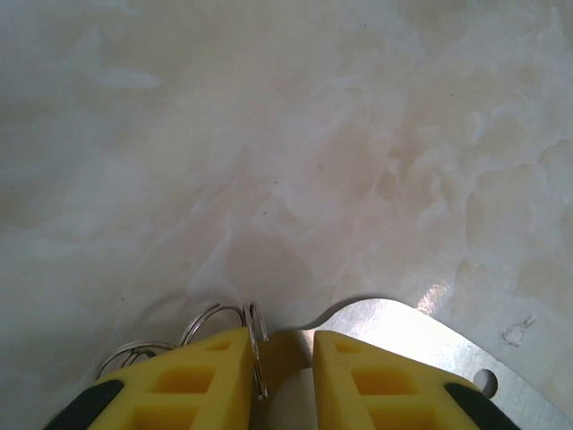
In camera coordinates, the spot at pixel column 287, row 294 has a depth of 103 millimetres.
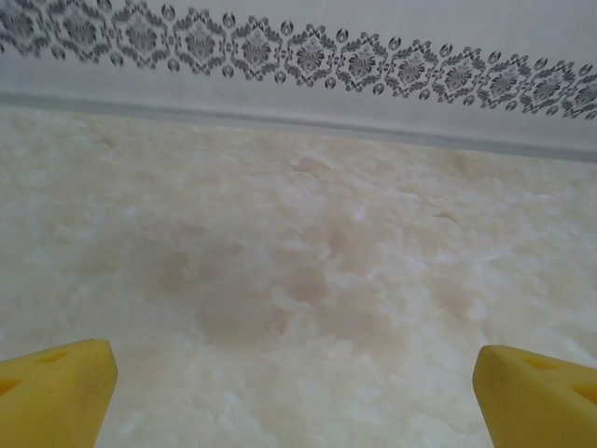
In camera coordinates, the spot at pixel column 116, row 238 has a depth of 316 millimetres.
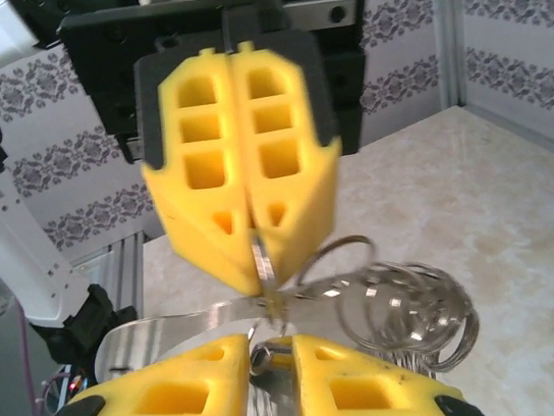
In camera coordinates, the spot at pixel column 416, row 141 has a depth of 781 millimetres.
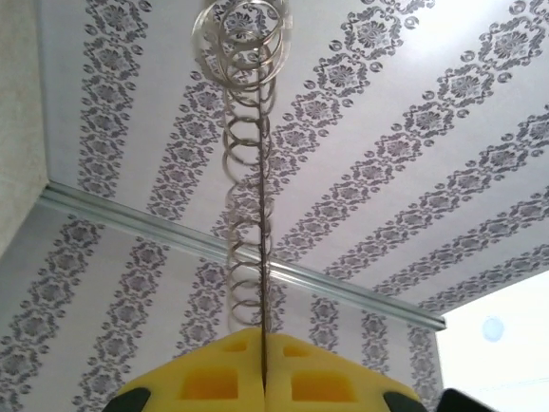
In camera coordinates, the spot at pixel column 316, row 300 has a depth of 852 millimetres.
